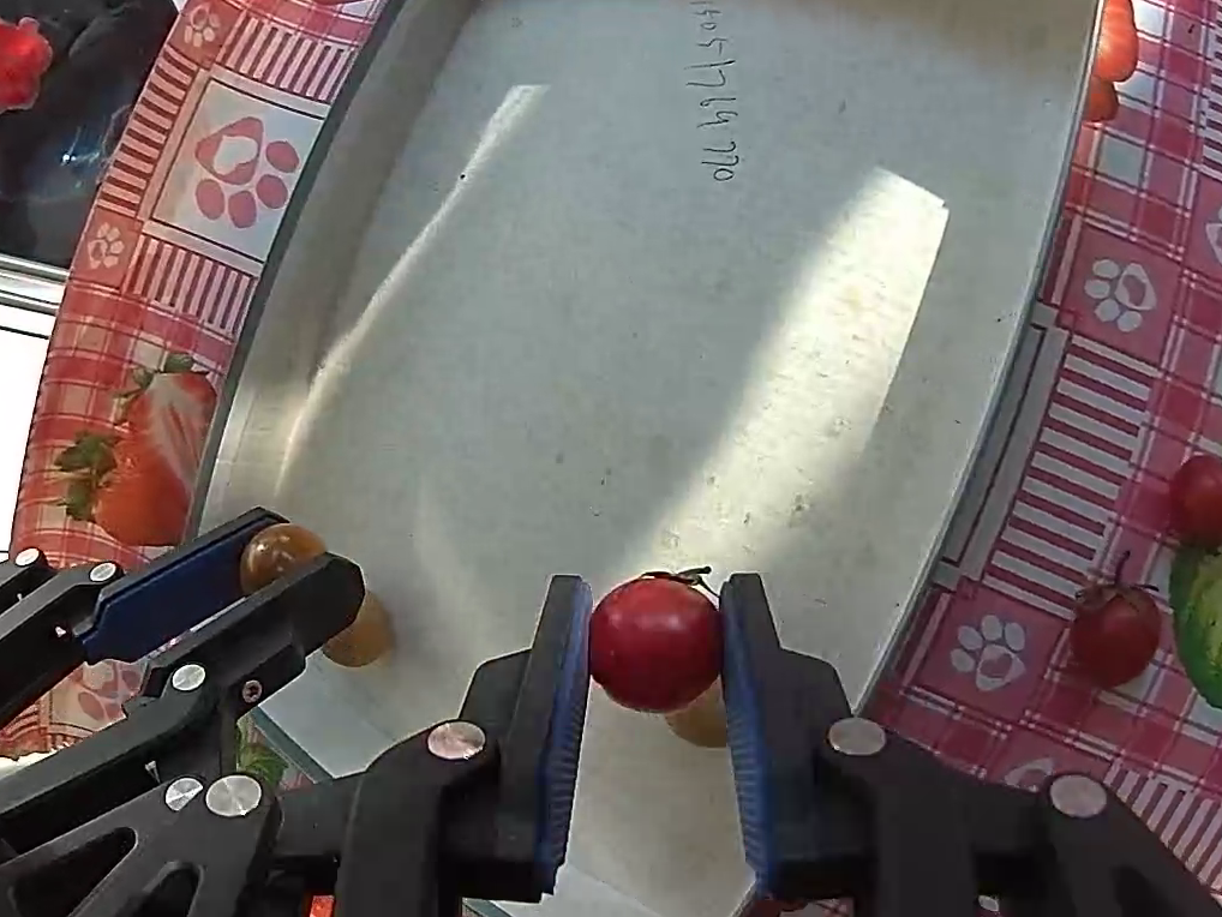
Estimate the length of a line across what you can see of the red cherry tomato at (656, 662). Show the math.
True span ≈ 2.2 cm
Edges: (656, 575), (656, 711)
Span in the image = 711 - 575 = 136 px
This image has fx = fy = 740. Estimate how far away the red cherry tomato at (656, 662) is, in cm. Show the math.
Distance from the camera = focal length * true span / span in the image = 740 * 2.2 / 136 = 12.0 cm
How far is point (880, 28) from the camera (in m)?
0.179
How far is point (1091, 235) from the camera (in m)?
0.160
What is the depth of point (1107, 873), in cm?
5.3
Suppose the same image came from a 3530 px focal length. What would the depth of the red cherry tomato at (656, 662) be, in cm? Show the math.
Distance from the camera = focal length * true span / span in the image = 3530 * 2.2 / 136 = 57.1 cm
